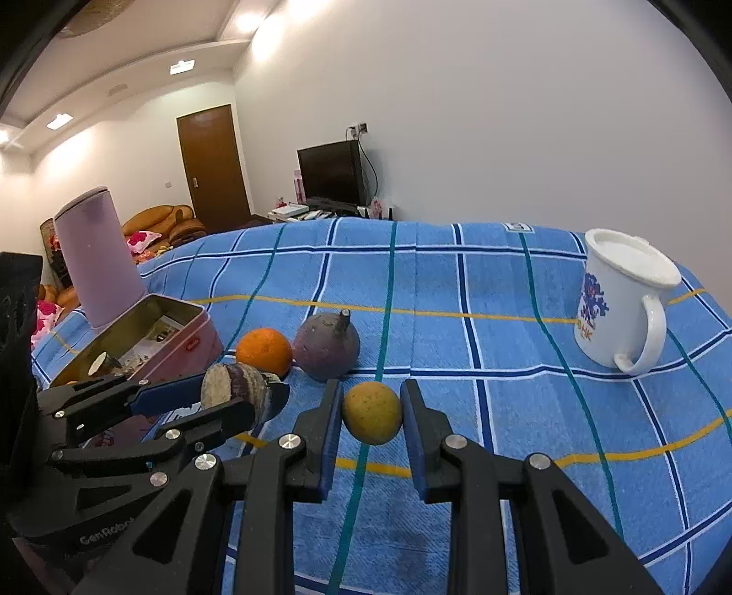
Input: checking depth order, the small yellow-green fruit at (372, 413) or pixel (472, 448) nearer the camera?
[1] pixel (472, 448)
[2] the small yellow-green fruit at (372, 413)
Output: 1
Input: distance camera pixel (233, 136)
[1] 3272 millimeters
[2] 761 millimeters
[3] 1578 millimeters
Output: 1
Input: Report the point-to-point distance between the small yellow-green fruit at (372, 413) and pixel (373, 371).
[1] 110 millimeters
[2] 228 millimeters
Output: 1
